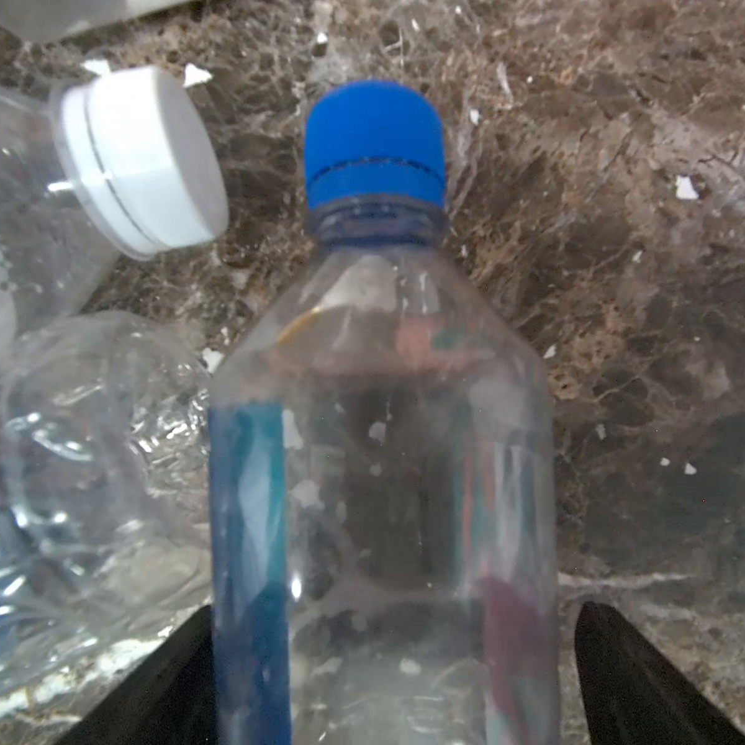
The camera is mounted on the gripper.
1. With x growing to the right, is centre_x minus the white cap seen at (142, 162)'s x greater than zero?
yes
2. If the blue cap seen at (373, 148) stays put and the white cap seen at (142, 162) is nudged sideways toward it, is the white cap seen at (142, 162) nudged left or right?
right
